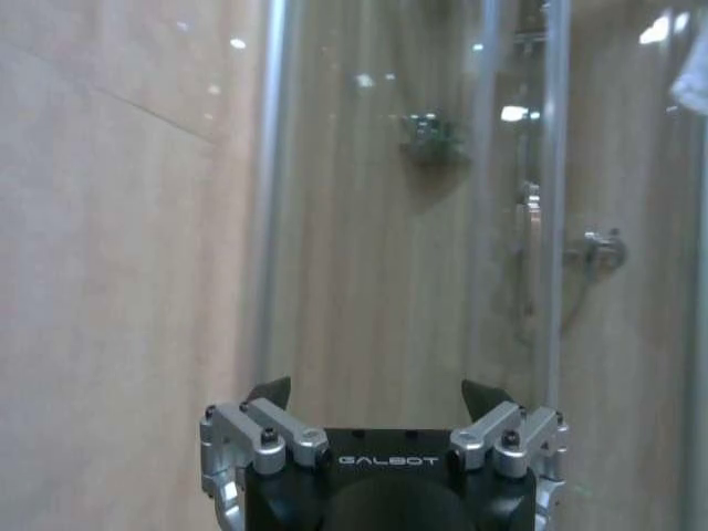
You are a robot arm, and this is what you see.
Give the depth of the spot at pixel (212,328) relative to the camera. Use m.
0.567 meters
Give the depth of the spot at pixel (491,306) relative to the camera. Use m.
0.454 meters
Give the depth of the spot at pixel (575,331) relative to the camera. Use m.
1.063 meters
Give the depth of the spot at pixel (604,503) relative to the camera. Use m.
0.989 meters
